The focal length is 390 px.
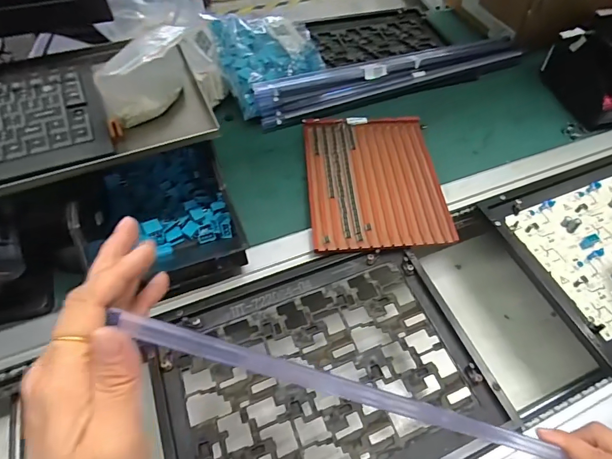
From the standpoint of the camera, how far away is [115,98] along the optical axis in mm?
384

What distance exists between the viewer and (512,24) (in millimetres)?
697

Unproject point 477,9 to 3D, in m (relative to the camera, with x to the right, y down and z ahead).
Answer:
(0.343, -0.440, 0.755)

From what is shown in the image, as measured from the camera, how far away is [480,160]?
1.903 feet

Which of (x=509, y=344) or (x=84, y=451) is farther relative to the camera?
(x=509, y=344)

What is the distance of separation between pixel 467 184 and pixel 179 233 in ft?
1.287

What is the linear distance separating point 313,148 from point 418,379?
340 millimetres

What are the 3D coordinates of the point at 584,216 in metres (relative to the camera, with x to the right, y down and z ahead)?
(0.387, -0.018, 0.510)

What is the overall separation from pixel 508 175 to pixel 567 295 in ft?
0.617

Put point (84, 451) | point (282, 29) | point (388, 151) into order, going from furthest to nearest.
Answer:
point (282, 29), point (388, 151), point (84, 451)

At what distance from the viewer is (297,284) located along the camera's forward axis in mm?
474

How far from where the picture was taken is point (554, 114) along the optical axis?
2.092 feet

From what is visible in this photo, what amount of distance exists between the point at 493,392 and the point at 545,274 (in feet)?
0.565

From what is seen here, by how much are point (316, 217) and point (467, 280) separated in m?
0.269

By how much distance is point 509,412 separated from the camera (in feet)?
1.217

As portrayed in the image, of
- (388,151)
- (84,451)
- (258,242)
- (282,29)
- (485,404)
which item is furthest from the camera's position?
(282,29)

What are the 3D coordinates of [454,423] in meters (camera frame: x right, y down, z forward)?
(0.111, 0.144, 0.282)

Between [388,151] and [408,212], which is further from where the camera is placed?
[388,151]

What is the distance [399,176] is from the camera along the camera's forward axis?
1.780ft

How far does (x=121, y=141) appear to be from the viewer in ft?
1.305

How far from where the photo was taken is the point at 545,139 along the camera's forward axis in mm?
598

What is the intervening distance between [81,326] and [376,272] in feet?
1.123
